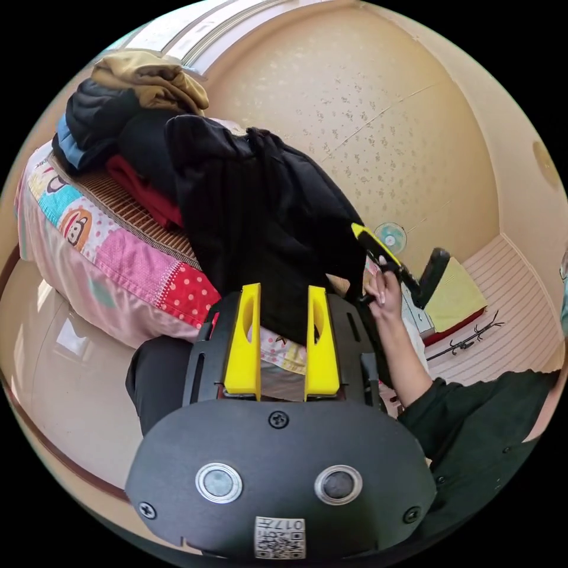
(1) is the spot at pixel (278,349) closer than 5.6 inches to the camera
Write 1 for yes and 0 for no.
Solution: 0
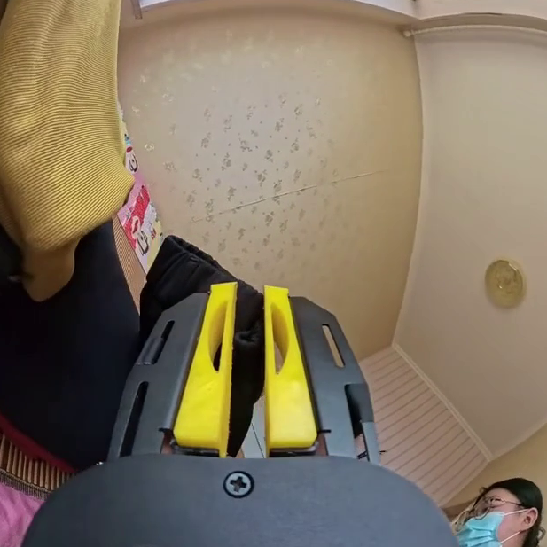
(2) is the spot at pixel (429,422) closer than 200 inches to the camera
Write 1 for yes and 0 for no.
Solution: 1
